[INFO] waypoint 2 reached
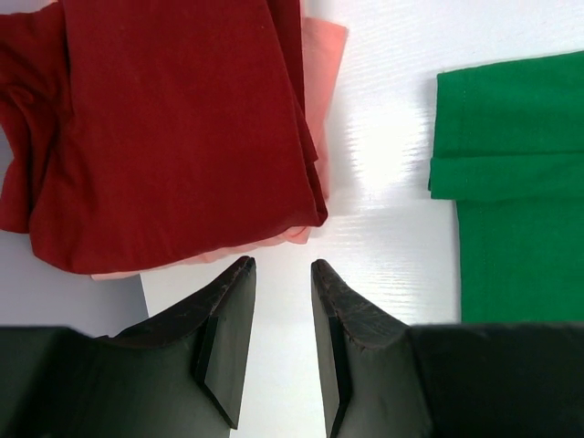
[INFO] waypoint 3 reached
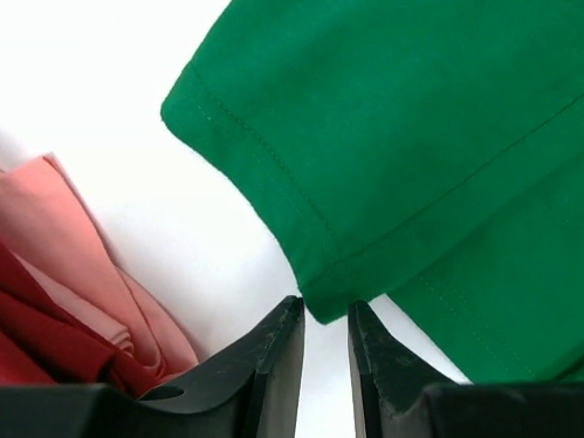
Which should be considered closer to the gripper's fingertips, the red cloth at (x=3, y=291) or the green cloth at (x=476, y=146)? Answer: the green cloth
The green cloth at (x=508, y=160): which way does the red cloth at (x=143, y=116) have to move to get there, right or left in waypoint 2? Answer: right
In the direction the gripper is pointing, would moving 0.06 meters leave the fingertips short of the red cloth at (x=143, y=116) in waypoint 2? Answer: yes
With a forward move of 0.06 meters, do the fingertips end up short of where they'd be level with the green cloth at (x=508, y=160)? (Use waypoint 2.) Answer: yes
